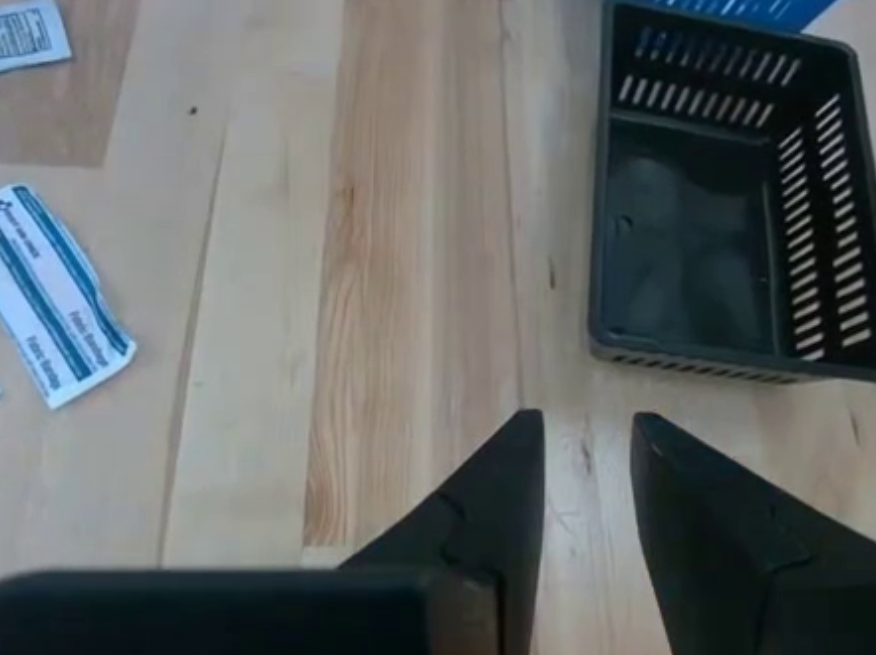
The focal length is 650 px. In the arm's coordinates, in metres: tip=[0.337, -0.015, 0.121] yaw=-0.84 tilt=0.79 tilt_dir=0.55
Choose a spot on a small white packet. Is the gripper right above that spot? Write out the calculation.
Small white packet: pixel (16, 247)
Going straight down, the gripper lands at: (490, 528)
Offset right in the image ≈ -0.179 m
Offset up in the image ≈ 0.094 m
Image right, in the arm's axes = (cos(yaw), sin(yaw)) = (cos(-0.84), sin(-0.84)) = (0.667, -0.745)
Image up, in the arm's axes = (-sin(yaw), cos(yaw)) = (0.745, 0.667)
Move = offset right × image right + offset up × image up = -0.179 × (0.667, -0.745) + 0.094 × (0.745, 0.667) = (-0.049, 0.196) m
Target = tip + move = (0.337, -0.015) + (-0.049, 0.196) = (0.288, 0.181) m
Length of the move = √((-0.049)² + 0.196²) = 0.202 m
Lined up (within 0.02 m)? 0.202 ≥ 0.02, so no
